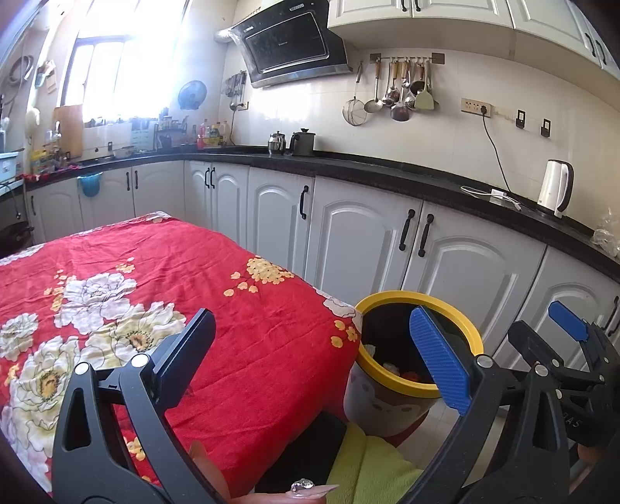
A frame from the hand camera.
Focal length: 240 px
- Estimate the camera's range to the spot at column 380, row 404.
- It's 13.4 in away.
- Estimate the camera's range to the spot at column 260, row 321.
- It's 12.1 in away.
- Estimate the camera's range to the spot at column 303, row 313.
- It's 12.9 in away.
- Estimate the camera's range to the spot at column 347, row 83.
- It's 46.3 in away.
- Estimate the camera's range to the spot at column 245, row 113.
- It's 70.9 in away.
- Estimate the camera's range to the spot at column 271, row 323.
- It's 12.0 in away.
